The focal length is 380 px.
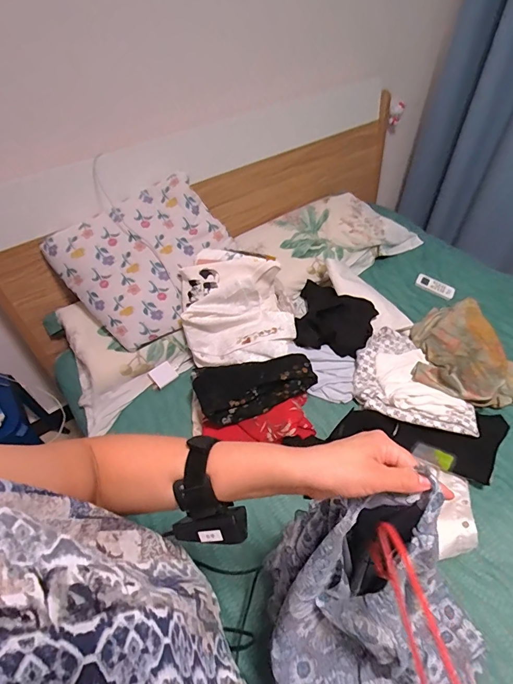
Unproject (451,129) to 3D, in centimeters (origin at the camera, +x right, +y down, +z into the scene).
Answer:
(92.8, -101.3, 178.5)

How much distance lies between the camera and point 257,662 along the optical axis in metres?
0.680

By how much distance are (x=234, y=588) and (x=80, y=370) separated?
739 millimetres

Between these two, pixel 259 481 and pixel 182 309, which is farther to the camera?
pixel 182 309

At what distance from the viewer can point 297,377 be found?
0.924 m

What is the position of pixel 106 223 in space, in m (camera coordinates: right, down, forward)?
(-0.426, -0.337, 1.066)

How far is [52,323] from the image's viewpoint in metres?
1.193

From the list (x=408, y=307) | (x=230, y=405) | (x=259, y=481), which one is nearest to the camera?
(x=259, y=481)

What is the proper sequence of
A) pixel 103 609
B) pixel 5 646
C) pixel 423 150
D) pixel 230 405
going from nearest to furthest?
1. pixel 5 646
2. pixel 103 609
3. pixel 230 405
4. pixel 423 150

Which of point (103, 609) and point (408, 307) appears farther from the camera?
point (408, 307)

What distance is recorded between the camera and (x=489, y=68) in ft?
5.234

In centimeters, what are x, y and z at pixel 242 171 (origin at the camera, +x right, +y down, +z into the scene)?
(-5.0, -61.1, 134.8)

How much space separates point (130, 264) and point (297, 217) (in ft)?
2.281

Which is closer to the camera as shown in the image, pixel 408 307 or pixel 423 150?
pixel 408 307

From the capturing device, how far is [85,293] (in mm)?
1049

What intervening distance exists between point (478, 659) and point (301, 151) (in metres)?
1.555

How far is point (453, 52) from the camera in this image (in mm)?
1635

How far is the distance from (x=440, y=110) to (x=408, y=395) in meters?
1.558

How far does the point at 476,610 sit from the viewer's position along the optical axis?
703 millimetres

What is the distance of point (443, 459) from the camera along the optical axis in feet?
2.910

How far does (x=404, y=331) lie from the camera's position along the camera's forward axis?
115.4cm

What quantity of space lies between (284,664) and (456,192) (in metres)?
2.113

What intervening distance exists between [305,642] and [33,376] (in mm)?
1193
